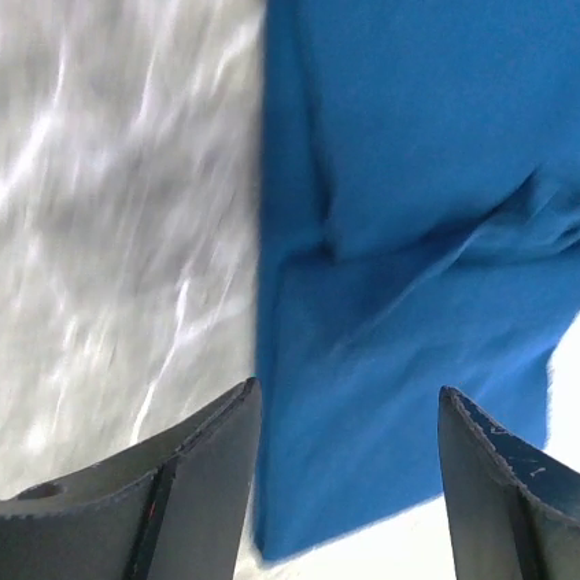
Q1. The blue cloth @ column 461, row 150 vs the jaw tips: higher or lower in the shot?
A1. higher

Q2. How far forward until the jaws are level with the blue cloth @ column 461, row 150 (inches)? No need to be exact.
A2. around 4 in

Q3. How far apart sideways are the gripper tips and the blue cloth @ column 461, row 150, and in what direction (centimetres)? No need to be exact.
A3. right: 4 cm

